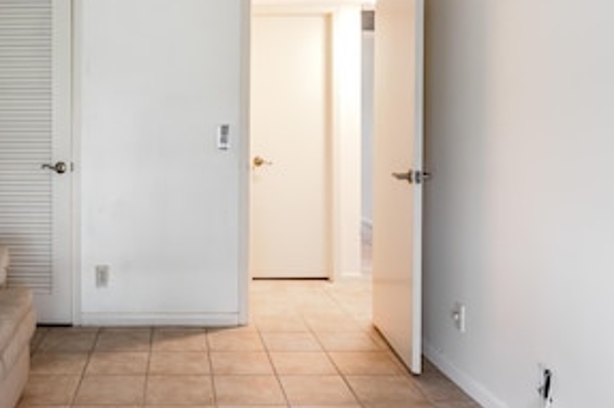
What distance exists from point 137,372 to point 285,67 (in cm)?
264

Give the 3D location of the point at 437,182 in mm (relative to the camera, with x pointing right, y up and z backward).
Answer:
(608, 128, -3052)

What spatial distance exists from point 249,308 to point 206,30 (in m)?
1.68

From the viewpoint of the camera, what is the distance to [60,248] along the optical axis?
3142mm

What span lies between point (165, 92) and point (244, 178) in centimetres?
68

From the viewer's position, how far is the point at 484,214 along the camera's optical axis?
261 centimetres

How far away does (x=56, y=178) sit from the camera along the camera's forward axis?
3094 millimetres

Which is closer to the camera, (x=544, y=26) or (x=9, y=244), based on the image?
(x=544, y=26)

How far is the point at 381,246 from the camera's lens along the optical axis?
3325 millimetres

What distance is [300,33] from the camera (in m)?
4.41

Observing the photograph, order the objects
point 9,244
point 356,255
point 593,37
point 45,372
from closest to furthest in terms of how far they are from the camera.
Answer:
1. point 593,37
2. point 45,372
3. point 9,244
4. point 356,255

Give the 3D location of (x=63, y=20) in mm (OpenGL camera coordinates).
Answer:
(-1399, 1056, -2967)

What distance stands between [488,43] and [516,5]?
23 cm

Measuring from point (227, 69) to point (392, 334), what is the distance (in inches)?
65.9

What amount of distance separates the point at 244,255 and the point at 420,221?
1.08 metres

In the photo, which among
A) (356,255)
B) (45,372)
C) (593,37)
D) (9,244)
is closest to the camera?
(593,37)

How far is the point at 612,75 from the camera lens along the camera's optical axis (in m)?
1.87

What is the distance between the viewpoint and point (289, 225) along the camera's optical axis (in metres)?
4.58

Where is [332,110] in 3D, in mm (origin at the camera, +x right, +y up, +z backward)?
(160, 743, -4474)

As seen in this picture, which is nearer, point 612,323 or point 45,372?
point 612,323

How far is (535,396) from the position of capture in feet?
7.64

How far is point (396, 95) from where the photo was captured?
9.82ft
